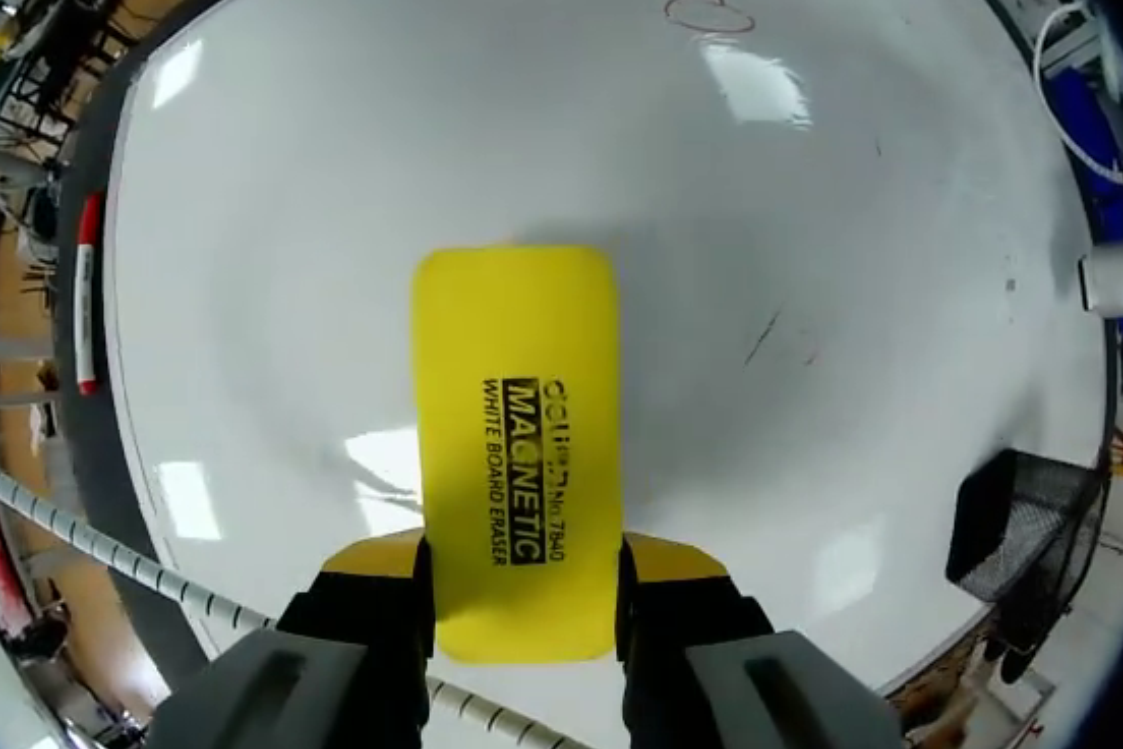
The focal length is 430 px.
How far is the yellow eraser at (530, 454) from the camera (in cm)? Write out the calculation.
Actual size: about 4.3 cm
Edge pixels: (421, 456), (618, 453)
Apparent size = sqrt((618 - 421)^2 + (456 - 453)^2) = 197 px
Depth = focal length * actual size / apparent size = 430 * 4.3 / 197 = 9.4 cm
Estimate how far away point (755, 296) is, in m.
0.148
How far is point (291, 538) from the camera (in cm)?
16.4
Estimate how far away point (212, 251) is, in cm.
16.6
